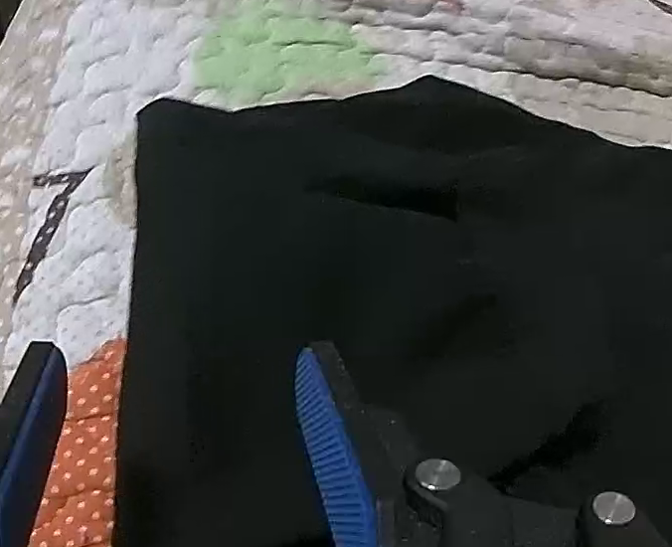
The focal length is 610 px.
the spot at pixel (395, 191) camera distance = 8.3 in.
measured distance the spot at pixel (395, 191) to the spot at pixel (233, 341) = 3.2 in.
the spot at pixel (493, 391) distance from viewpoint = 7.0 in.
extra depth of the spot at pixel (290, 163) over the spot at pixel (221, 525) = 2.6 in.
